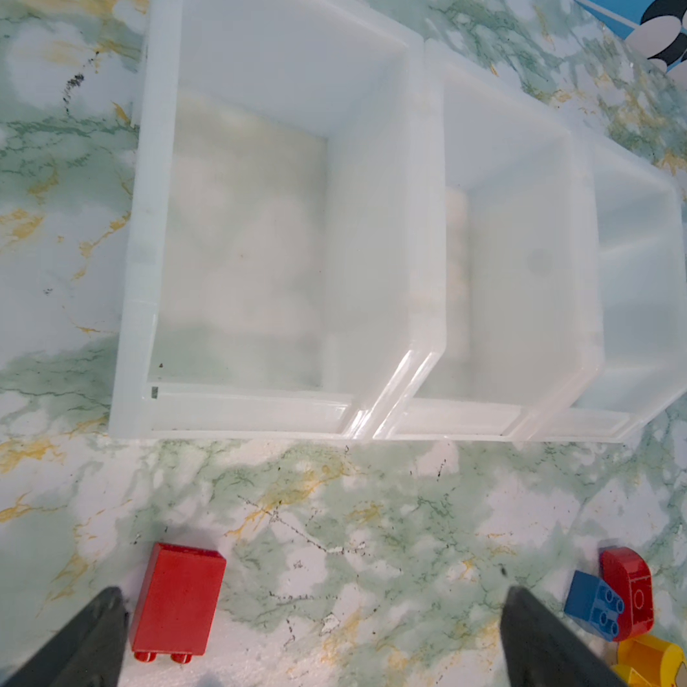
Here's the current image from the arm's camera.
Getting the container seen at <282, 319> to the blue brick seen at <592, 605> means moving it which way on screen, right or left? right
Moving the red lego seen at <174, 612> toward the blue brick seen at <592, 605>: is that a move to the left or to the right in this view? right
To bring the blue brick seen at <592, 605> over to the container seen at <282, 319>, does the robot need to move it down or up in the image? up
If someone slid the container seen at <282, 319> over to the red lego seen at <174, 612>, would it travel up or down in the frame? down
